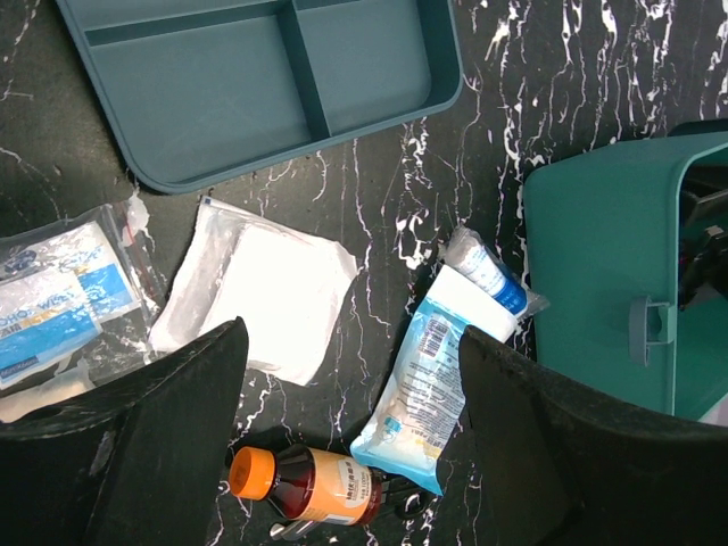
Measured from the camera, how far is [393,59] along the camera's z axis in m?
0.294

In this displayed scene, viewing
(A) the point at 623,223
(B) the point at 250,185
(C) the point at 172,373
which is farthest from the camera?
(A) the point at 623,223

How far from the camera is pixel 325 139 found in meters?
0.250

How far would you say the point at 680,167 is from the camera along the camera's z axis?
10.66 inches

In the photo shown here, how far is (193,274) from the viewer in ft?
0.822

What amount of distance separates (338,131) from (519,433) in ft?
0.761

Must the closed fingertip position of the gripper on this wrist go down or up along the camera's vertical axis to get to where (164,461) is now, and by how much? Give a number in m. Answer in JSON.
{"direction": "down", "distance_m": 0.018}

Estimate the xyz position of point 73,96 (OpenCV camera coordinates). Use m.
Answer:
(-0.136, -0.086, 0.212)

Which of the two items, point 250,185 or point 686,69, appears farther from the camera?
point 686,69

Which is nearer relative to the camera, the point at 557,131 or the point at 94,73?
the point at 94,73

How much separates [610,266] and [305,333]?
0.227m

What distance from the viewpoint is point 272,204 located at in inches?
10.69

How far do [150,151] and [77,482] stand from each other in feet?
0.675

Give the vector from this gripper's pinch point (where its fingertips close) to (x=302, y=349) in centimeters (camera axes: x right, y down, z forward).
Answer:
(-3.3, 2.9, 14.3)

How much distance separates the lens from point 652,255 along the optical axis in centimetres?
29.6

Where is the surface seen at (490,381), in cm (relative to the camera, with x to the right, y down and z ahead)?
(3.4, 2.6, 11.2)

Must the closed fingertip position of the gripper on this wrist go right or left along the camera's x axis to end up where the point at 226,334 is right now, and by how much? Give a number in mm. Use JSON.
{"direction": "left", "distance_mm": 36}

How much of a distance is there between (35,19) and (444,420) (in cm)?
34.1

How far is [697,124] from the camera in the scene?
1.433 ft

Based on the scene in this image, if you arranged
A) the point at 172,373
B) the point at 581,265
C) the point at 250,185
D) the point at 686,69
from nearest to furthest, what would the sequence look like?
the point at 172,373 → the point at 250,185 → the point at 581,265 → the point at 686,69

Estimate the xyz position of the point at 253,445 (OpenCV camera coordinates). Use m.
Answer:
(-0.068, 0.112, 0.293)

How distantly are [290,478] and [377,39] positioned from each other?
28.1 cm

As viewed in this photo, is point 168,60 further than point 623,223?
No

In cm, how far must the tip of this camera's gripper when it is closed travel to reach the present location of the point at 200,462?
6.1

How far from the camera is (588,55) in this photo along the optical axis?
39.4 cm

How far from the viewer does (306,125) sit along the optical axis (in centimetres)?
27.1

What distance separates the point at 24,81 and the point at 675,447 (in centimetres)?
26.4
